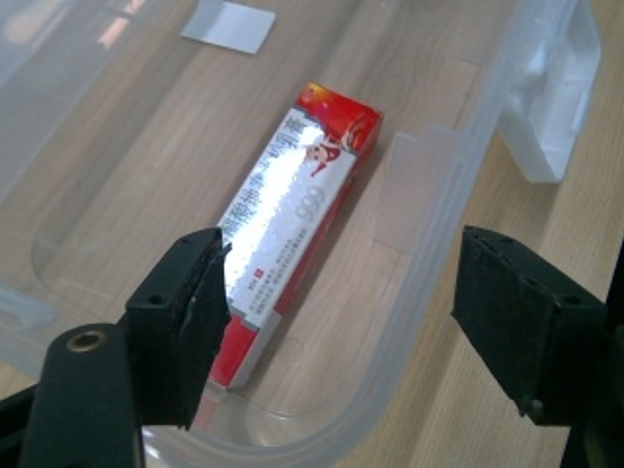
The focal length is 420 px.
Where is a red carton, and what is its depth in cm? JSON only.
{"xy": [279, 213], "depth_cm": 18.6}
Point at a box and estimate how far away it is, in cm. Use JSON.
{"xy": [78, 125], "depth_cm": 24.6}
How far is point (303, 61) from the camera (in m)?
0.250
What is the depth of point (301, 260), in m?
0.182
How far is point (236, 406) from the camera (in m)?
0.187
